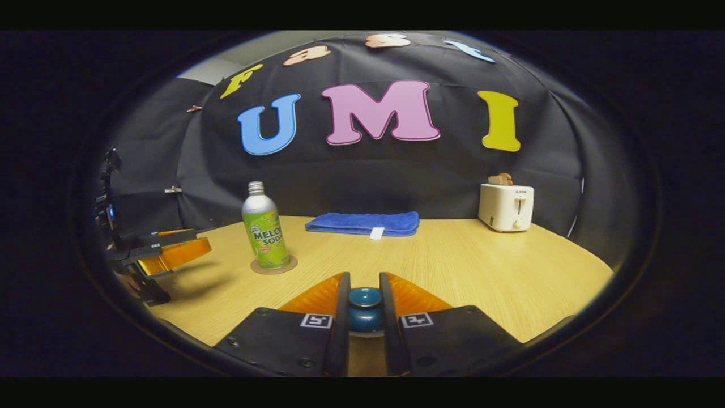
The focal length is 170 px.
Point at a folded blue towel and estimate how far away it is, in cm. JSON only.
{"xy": [363, 223], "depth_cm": 53.4}
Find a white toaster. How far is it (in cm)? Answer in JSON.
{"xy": [506, 198], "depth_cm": 33.0}
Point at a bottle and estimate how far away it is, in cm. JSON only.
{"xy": [265, 232], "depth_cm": 24.9}
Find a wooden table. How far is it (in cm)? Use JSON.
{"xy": [481, 272], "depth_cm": 22.3}
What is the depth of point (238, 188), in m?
0.59
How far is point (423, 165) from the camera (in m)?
0.51
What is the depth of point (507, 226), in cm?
34.6
